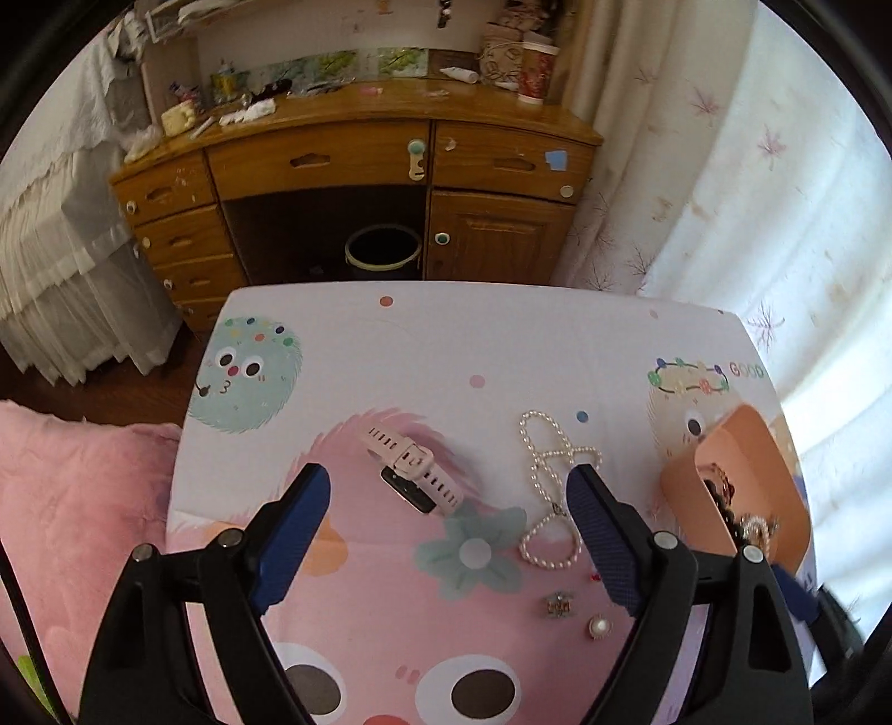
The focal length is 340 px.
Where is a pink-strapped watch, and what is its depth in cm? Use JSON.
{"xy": [413, 474], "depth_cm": 17.2}
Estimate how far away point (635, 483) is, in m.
0.23
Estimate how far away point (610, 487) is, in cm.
22.9
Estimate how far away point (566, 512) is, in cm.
21.7
